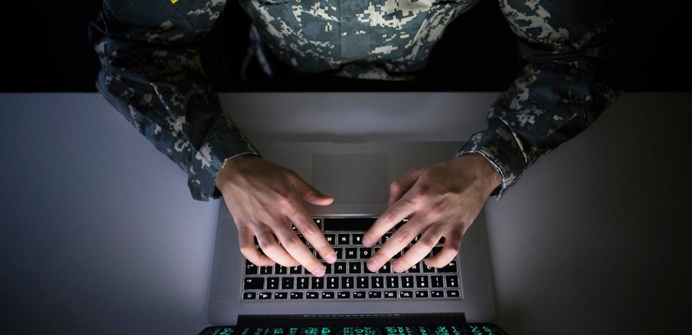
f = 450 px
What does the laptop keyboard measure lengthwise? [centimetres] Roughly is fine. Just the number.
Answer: 28
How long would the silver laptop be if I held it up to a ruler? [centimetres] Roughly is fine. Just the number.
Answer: 35
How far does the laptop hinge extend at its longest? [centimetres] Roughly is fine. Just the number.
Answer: 28
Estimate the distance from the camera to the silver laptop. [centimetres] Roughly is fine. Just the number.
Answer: 60
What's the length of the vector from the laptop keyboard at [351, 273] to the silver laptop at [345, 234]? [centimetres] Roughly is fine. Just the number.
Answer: 5
